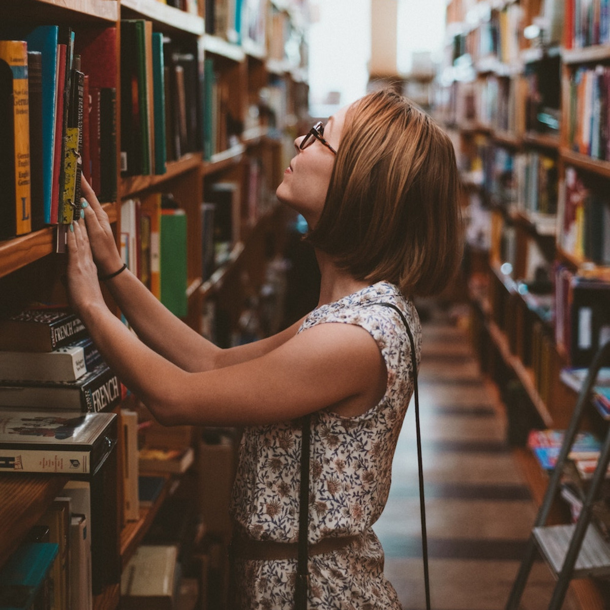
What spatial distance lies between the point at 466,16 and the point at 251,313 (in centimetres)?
394

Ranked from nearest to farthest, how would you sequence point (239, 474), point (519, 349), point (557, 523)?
1. point (239, 474)
2. point (557, 523)
3. point (519, 349)

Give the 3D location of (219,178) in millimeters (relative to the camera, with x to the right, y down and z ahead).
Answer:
(-398, -589, 3672)

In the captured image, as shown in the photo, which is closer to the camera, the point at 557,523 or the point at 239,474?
the point at 239,474

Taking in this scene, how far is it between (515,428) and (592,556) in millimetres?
2054

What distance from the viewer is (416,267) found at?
1267 millimetres

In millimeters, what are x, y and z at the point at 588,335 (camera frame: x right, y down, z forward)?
(935, 100, 2604)

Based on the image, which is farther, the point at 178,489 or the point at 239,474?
the point at 178,489

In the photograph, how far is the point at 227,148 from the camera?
10.5 ft

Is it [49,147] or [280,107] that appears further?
[280,107]

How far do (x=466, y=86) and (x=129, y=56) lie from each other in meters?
5.42

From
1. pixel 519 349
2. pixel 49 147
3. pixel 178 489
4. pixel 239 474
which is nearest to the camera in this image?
pixel 49 147

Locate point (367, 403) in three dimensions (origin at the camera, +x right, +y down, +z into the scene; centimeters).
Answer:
(9, 15, 118)

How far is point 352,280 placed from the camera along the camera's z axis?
4.25ft

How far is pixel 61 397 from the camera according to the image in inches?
48.9

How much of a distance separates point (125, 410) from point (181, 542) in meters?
0.56

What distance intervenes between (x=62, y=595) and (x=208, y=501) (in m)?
1.49

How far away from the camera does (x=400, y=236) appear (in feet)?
4.20

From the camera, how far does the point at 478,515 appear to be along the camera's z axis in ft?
11.0

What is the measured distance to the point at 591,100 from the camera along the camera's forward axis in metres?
2.71

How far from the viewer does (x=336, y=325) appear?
1.13m

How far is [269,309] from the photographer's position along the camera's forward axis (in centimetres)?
489

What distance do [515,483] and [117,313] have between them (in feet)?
8.88
